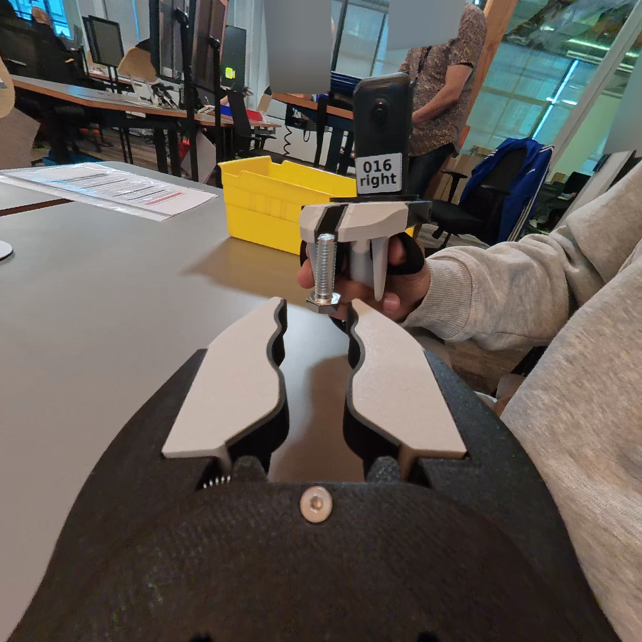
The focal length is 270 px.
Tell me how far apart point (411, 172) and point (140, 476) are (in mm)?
2234

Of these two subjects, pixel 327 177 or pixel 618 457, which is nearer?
pixel 618 457

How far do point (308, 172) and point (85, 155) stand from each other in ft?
9.625

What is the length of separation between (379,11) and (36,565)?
736.0 centimetres

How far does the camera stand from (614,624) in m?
0.139

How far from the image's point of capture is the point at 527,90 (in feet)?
14.142

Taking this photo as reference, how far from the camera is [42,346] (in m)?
0.205

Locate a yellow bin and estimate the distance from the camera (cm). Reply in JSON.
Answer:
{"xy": [264, 205], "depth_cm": 39.1}

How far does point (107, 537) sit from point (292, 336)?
0.228 m

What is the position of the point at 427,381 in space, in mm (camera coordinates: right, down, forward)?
(32, 18, 81)

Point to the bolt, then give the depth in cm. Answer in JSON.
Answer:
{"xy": [324, 271], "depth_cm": 12.7}

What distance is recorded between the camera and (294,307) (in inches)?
12.63

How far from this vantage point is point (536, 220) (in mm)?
4323

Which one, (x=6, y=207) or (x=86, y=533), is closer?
(x=86, y=533)

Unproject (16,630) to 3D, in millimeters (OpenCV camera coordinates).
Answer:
(-45, 46, 40)

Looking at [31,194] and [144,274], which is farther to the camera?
[31,194]

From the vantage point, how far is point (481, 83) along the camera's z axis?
7.119ft

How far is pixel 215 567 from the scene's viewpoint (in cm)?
4.3

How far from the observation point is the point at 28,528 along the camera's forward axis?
0.126 metres

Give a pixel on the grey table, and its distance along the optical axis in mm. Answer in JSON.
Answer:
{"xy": [104, 312], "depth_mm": 248}

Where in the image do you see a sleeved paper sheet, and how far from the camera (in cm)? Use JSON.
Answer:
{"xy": [114, 191], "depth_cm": 49.9}
